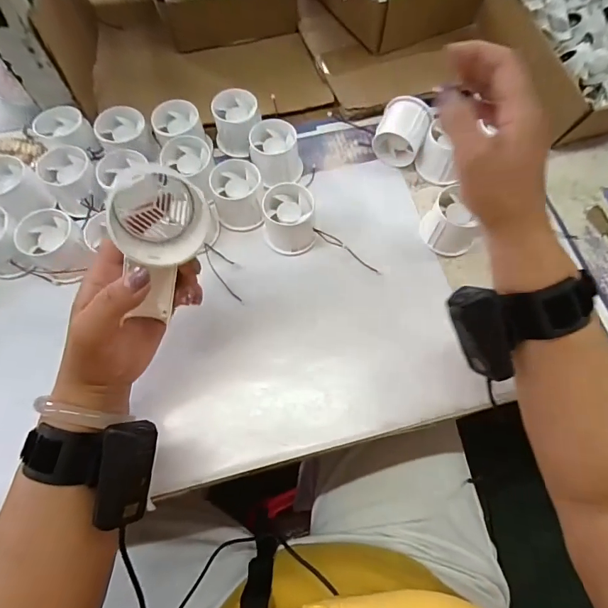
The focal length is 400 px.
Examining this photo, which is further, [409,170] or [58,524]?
[409,170]

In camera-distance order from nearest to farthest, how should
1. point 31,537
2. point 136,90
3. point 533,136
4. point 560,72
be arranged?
point 533,136 → point 31,537 → point 560,72 → point 136,90

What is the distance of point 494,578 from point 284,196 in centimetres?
46.5

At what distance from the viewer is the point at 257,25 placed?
550mm

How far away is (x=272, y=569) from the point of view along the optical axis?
1.265 ft

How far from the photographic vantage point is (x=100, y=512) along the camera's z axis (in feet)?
0.90

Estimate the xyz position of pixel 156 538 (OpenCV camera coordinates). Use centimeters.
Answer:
(-16.8, 26.8, 46.2)

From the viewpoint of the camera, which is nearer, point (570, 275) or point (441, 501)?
point (570, 275)

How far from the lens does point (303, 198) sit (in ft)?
1.32

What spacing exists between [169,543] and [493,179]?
0.51 m

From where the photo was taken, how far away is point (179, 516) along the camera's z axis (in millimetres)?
484

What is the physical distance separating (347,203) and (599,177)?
0.996ft

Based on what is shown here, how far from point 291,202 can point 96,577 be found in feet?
1.15

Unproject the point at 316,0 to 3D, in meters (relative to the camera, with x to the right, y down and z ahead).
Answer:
(0.019, -0.443, 0.582)

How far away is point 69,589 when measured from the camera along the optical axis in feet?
0.93

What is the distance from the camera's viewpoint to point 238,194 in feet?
1.34

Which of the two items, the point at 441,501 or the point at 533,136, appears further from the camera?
the point at 441,501

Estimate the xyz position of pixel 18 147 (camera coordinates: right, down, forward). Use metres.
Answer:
(-0.337, -0.186, 0.487)

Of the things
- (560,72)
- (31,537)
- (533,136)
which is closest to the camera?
(533,136)

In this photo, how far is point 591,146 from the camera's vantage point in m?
0.48

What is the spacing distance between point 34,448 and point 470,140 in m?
0.36

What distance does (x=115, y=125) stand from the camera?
1.442ft

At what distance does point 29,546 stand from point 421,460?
1.312 feet
